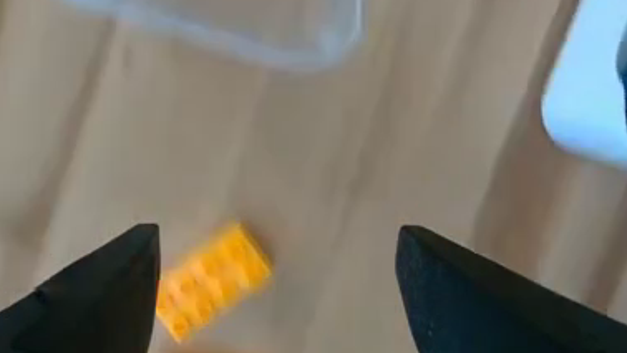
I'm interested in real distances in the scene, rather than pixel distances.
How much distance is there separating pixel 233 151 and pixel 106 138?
72 millimetres

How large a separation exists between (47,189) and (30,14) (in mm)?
100

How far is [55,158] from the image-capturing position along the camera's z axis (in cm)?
28.9

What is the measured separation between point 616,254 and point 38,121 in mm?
332

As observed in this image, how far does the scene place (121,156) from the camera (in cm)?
29.2

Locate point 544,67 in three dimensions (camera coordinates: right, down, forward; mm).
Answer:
(124, -60, 308)

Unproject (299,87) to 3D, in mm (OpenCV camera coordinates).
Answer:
(-9, -49, 297)

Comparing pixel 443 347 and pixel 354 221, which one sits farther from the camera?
pixel 354 221

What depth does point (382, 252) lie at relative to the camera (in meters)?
0.312

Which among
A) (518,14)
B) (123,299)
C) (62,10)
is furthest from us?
(518,14)

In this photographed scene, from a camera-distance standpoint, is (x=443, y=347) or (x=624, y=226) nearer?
(x=443, y=347)

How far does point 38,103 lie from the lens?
284 mm

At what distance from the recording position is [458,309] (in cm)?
8.9

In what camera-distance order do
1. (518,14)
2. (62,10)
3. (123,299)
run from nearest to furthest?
(123,299)
(62,10)
(518,14)

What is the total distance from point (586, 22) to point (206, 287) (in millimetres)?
238

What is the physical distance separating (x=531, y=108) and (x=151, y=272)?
0.267 meters

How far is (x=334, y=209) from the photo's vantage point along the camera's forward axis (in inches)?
12.07

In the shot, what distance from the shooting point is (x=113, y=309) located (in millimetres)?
71

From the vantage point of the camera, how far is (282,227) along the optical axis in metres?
0.305

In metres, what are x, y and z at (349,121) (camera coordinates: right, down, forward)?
(0.018, -0.030, 0.302)

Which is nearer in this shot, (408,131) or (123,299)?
(123,299)

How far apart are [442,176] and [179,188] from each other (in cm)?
14.6

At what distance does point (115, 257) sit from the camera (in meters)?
0.084
